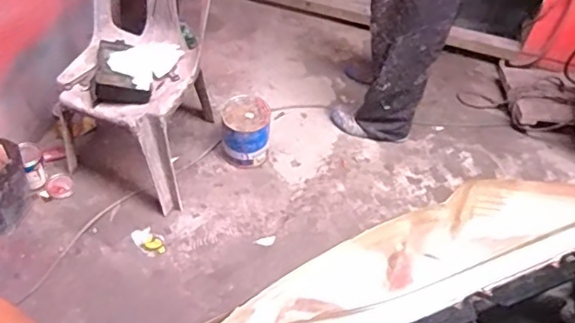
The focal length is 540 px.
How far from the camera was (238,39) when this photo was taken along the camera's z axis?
236.7cm

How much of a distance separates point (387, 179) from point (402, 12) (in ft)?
1.93

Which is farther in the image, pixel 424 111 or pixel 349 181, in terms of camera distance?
pixel 424 111

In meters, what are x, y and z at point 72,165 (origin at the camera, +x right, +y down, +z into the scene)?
(-0.760, 0.017, 1.841)

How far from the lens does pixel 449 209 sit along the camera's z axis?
2.149 ft

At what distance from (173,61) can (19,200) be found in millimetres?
655

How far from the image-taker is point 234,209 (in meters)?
1.81

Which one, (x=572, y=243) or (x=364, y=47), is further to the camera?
(x=364, y=47)

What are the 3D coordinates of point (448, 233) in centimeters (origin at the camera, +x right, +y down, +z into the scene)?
(17.3, 7.7, 63.0)

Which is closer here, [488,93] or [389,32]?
[389,32]

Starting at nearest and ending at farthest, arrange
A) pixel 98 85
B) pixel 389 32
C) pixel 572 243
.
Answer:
pixel 572 243 → pixel 98 85 → pixel 389 32

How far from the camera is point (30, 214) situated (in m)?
1.70

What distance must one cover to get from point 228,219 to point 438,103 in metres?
1.02

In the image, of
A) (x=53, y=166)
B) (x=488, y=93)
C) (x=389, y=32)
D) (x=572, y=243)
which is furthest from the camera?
(x=488, y=93)

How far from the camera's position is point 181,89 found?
1561 millimetres

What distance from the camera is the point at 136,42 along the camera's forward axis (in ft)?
5.55

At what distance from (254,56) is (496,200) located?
1.76 m

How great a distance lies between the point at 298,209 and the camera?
181.9 centimetres

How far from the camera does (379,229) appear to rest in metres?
0.68

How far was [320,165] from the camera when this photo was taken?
77.02 inches

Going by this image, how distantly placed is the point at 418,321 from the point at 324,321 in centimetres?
8.8

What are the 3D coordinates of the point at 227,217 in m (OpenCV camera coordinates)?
(-0.200, 0.180, 1.782)

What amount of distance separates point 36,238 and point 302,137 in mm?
992
